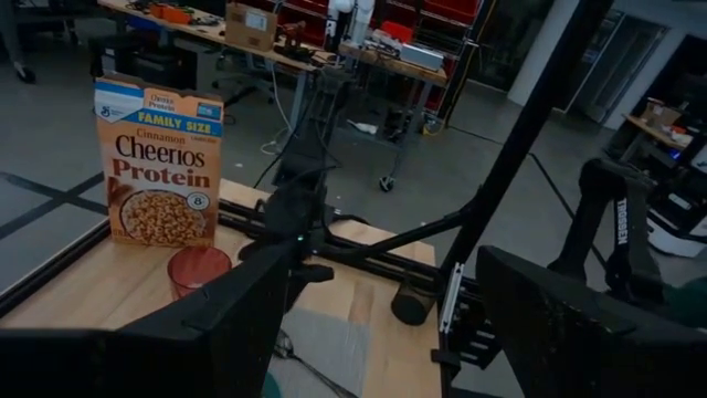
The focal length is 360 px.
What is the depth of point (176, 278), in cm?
54.3
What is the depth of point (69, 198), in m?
1.981
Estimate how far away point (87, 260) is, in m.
0.678
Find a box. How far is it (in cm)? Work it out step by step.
Pixel: (160, 127)
Edge pixels: (103, 159), (220, 163)
Size in the image = sqrt((220 - 103)^2 + (163 - 159)^2) = 117 px
Physical size: about 20.0 cm
Depth = focal length * physical size / size in the image = 360 * 20.0 / 117 = 61.5 cm
